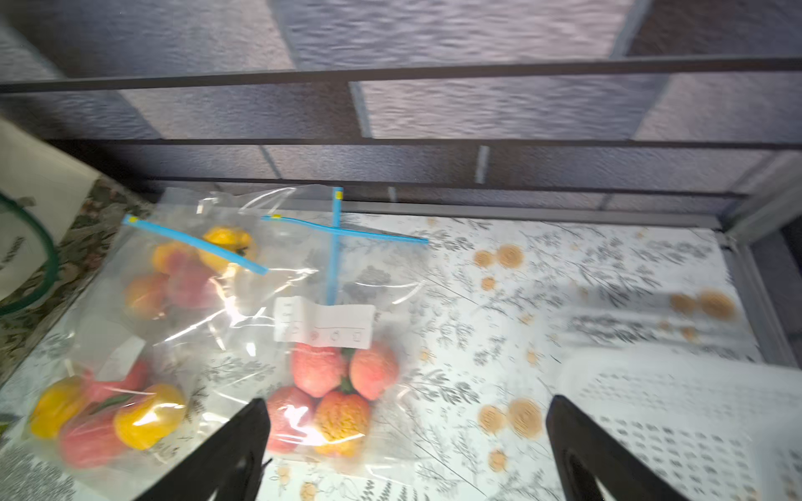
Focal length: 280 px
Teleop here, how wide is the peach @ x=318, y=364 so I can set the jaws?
It measures about 2.7 inches.

